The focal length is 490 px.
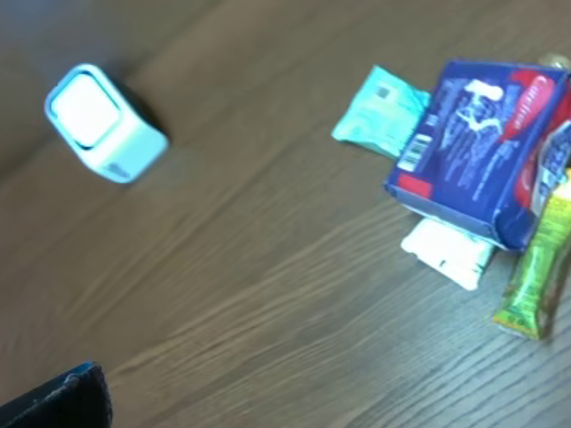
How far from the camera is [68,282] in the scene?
68.7 centimetres

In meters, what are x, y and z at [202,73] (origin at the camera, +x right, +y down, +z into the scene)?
(-0.107, -0.186, 0.663)

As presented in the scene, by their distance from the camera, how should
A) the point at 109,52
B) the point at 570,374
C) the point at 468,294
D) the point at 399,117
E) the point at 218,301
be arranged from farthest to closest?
the point at 109,52, the point at 218,301, the point at 399,117, the point at 468,294, the point at 570,374

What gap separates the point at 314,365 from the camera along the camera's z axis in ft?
1.582

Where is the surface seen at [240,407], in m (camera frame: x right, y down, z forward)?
(-0.044, 0.198, 0.512)

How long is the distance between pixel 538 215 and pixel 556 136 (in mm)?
59

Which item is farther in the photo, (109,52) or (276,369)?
(109,52)

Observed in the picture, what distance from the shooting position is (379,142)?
483 mm

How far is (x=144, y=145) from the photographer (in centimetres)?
63.7

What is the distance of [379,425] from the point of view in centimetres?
43.6

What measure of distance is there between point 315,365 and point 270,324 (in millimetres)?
67

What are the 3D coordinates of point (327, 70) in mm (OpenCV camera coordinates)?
(51, -166, 564)

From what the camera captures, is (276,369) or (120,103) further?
(120,103)

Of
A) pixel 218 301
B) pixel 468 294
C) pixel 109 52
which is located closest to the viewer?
pixel 468 294

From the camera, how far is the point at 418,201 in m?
0.383

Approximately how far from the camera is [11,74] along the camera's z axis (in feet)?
2.246

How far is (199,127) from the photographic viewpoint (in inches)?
25.23

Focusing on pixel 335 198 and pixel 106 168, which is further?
pixel 106 168

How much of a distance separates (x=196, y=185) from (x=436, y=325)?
33.7 cm

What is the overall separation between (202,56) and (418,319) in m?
0.449

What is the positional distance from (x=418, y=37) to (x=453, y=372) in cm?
34.6

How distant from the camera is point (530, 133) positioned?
1.049 ft

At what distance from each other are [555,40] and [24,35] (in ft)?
2.015
